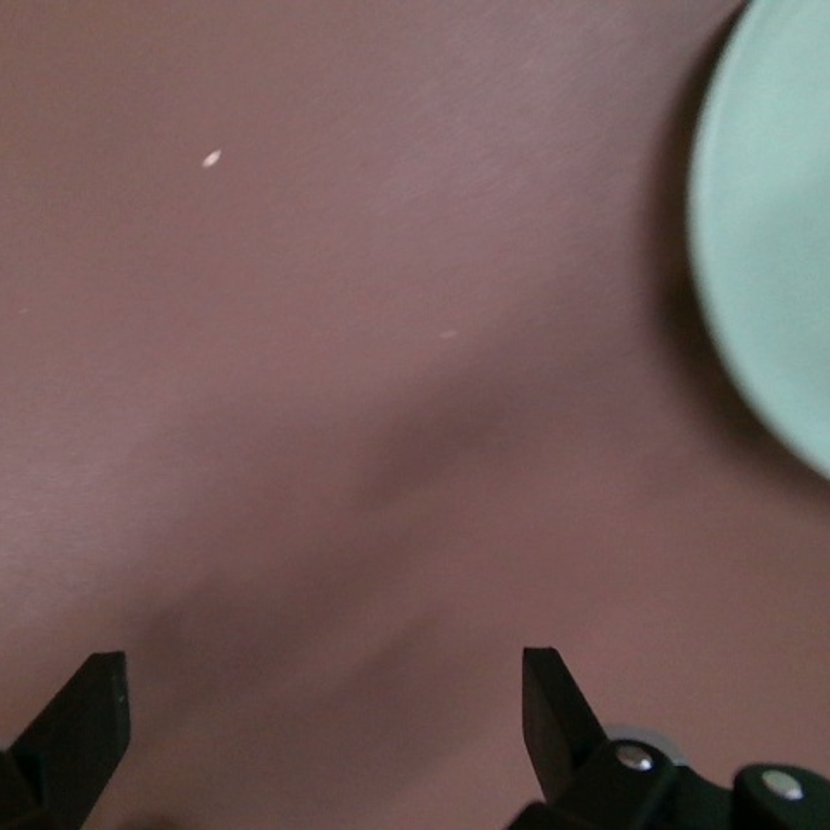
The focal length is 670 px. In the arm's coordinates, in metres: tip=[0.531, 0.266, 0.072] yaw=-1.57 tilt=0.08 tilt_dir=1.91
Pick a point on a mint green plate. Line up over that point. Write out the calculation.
Mint green plate: at (804, 165)
Where the gripper would land: (352, 554)
Error right in the image ≈ 0.145 m
Error up in the image ≈ 0.130 m
Image right, in the arm's axes = (cos(yaw), sin(yaw)) = (cos(-1.57), sin(-1.57)) = (0.001, -1.000)
Image up, in the arm's axes = (-sin(yaw), cos(yaw)) = (1.000, 0.001)
Move = error right × image right + error up × image up = 0.145 × (0.001, -1.000) + 0.130 × (1.000, 0.001) = (0.130, -0.145) m
Target = tip + move = (0.531, 0.266) + (0.130, -0.145) = (0.661, 0.121) m
Length of the move = √(0.130² + (-0.145)²) = 0.195 m
Already lined up (within 0.02 m)? 0.195 ≥ 0.02, so no
